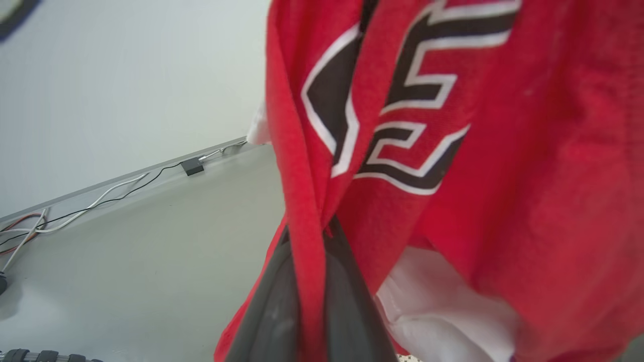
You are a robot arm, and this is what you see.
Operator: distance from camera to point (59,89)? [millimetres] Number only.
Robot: 435
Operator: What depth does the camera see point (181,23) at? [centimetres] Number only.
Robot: 48.6
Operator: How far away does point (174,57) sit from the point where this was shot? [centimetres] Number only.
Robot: 50.8
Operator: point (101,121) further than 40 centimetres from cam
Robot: yes
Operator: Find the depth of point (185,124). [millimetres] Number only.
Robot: 585
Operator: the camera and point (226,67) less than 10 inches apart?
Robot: no
